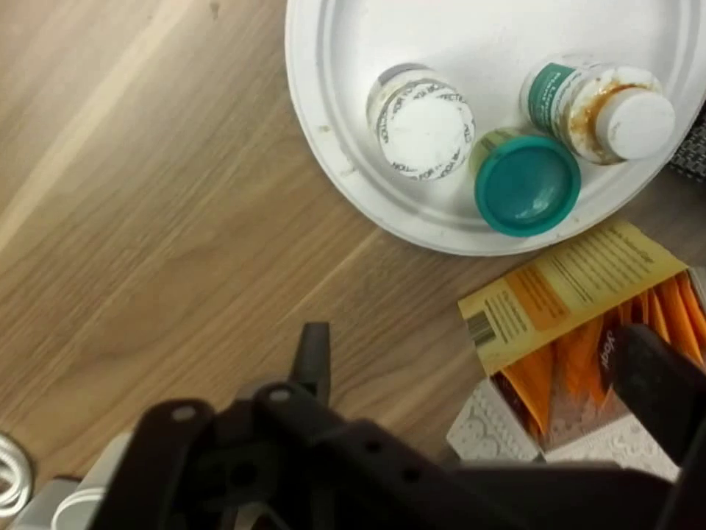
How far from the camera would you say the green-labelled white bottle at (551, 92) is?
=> 24.8 centimeters
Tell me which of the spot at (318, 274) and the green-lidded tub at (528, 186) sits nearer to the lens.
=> the green-lidded tub at (528, 186)
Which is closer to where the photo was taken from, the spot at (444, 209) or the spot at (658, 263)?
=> the spot at (658, 263)
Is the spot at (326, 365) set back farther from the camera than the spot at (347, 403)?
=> no
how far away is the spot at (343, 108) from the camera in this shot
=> 28.6 centimeters
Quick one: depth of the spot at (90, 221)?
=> 32.5 centimeters
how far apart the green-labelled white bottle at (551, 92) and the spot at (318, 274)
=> 16.9 centimeters
